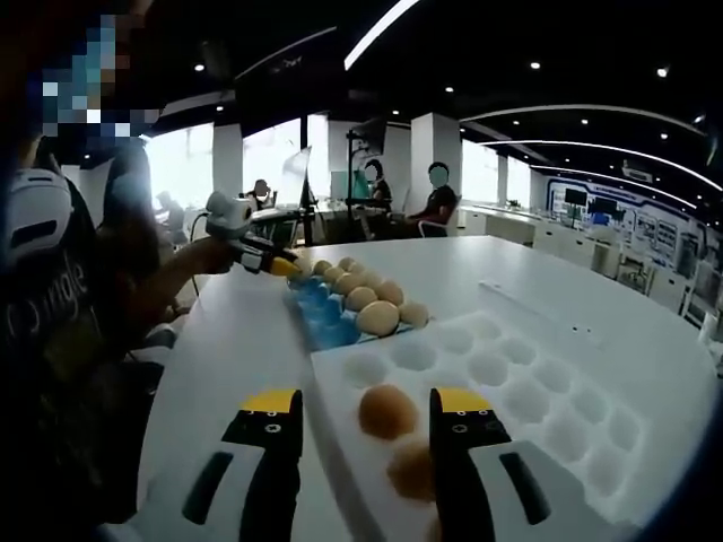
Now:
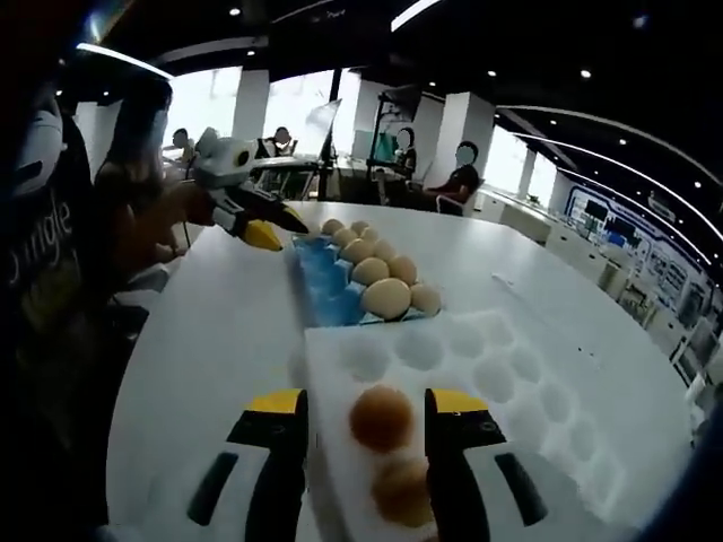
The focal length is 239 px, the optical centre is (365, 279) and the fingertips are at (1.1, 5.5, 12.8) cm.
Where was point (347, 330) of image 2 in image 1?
[346, 349]
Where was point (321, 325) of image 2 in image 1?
[322, 349]
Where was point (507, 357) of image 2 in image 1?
[498, 347]
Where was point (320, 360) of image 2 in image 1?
[325, 376]
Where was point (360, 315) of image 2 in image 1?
[357, 336]
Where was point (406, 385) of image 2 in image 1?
[404, 384]
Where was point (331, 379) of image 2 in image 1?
[337, 390]
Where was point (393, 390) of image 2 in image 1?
[392, 389]
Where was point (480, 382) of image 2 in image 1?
[474, 372]
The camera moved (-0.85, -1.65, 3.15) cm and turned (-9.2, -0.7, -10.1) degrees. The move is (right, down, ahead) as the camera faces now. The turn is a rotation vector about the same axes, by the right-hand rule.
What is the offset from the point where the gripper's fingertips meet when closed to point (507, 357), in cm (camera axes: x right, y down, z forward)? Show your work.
In image 1: (498, 347)
Lens distortion: noticeable, but triangulation still works here
Without the rotation = (498, 347) rotated by (9.2, 0.7, 10.1) degrees = (486, 329)
Parallax in y = 329 - 357 = -28 px
Pixels from centre = 329 - 279 = 50 px
Depth = (focal length × move down - pixels from centre × move ahead) / parallax = (239 × (-1.65) - 50 × 3.15) / (-28) = (-394.35 - 157.5) / (-28) = -551.85 / (-28) = 19.7 cm
Right of the camera ≈ 14.1 cm
Down from the camera ≈ 7.7 cm
Offset = (right, down, depth) - fingertips = (14.1, 7.7, 19.7) - (1.1, 5.5, 12.8) = (13.0, 2.2, 6.9) cm
Between the fingers? no
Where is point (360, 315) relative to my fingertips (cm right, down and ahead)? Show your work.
In image 1: (357, 336)
Lens distortion: small
Without the rotation = (357, 336) rotated by (9.2, 0.7, 10.1) degrees = (354, 295)
Parallax in y = 295 - 315 = -20 px
Pixels from centre = 295 - 279 = 16 px
Depth = (focal length × move down - pixels from centre × move ahead) / parallax = (239 × (-1.65) - 16 × 3.15) / (-20) = (-394.35 - 50.4) / (-20) = -444.75 / (-20) = 22.2 cm
Right of the camera = (x - centre x) × depth / focal length = (360 - 365) × 22.2 / 239 = -0.5 cm
Down from the camera = (y - centre y) × depth / focal length = (315 - 279) × 22.2 / 239 = 3.3 cm
Offset = (right, down, depth) - fingertips = (-0.5, 3.3, 22.2) - (1.1, 5.5, 12.8) = (-1.6, -2.2, 9.4) cm
Between the fingers? no
